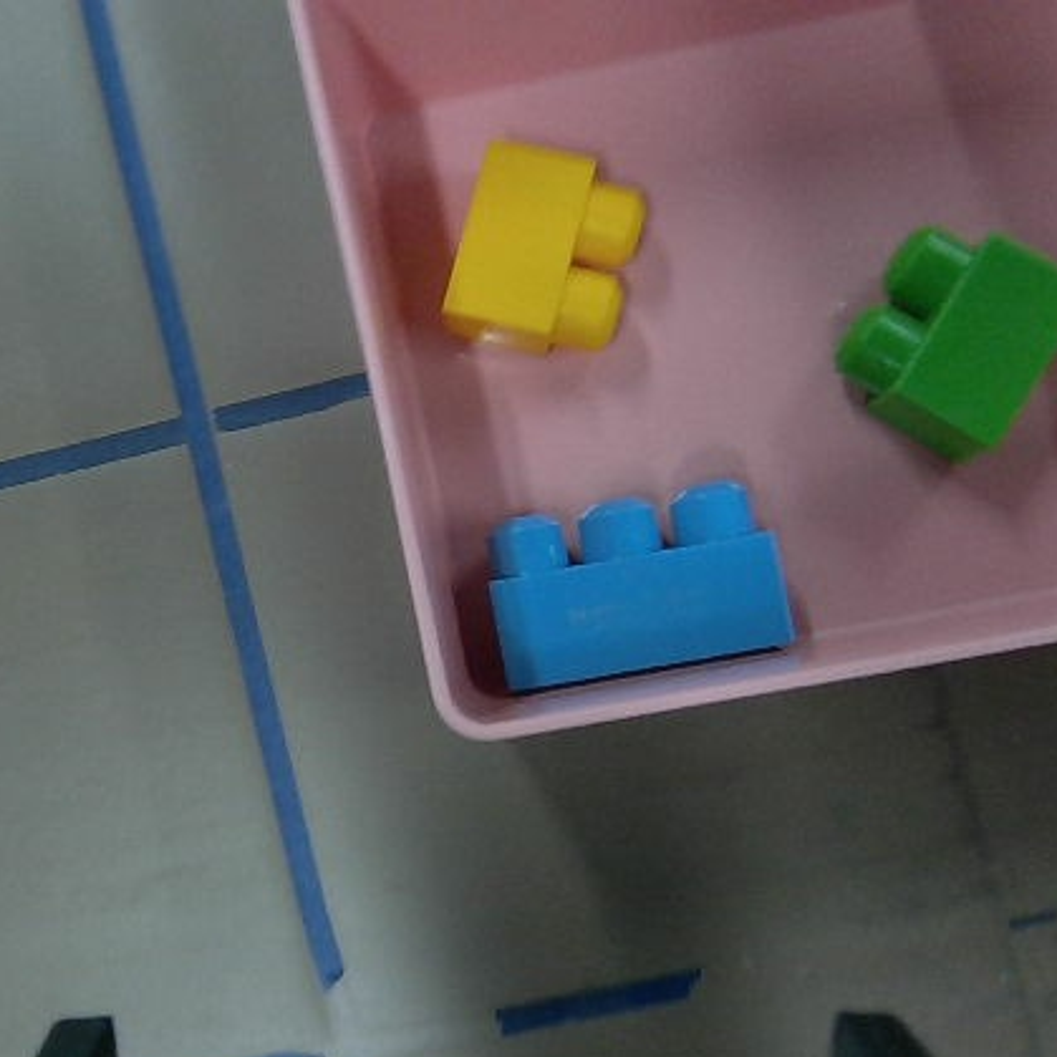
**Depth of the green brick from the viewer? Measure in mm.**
379

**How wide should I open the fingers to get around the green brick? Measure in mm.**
57

